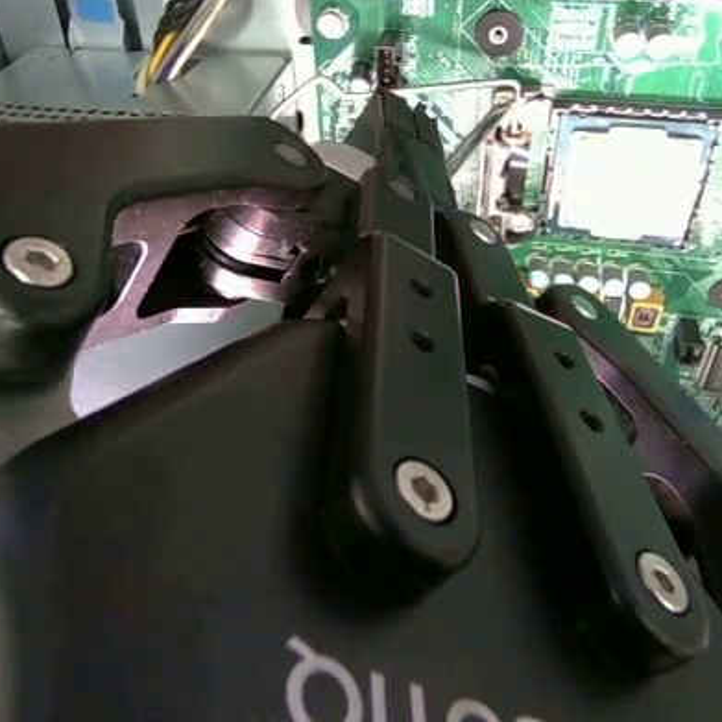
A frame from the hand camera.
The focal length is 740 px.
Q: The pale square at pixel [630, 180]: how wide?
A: Best guess: 1.5 inches.
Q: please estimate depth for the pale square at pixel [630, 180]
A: About 7.7 inches from the camera.
